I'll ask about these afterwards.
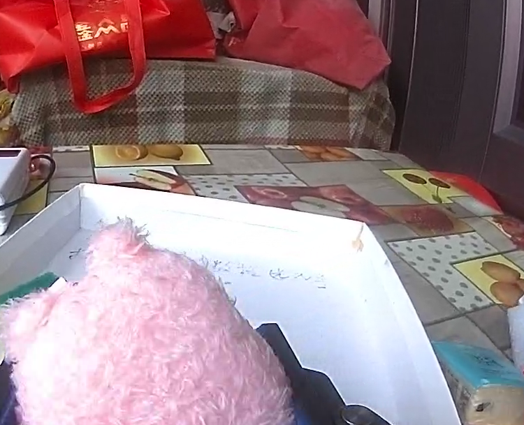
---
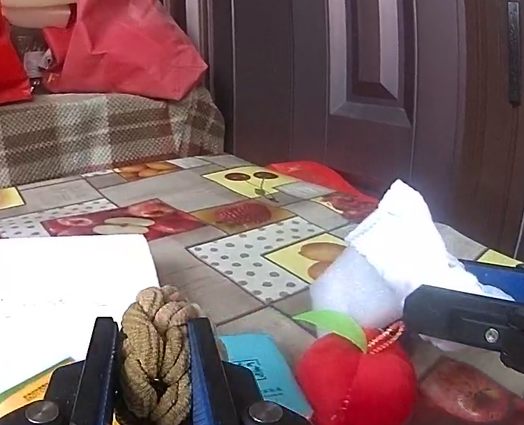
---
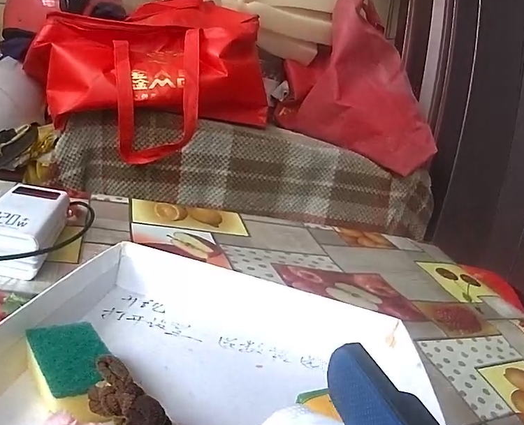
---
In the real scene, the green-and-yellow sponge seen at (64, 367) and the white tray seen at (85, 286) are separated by 0.103m, point to point.
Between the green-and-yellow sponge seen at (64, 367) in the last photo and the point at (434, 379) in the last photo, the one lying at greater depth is the point at (434, 379) in the last photo.
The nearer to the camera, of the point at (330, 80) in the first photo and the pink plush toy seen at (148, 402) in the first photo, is the pink plush toy seen at (148, 402) in the first photo.
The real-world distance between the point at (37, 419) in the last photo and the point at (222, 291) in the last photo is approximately 0.183m.
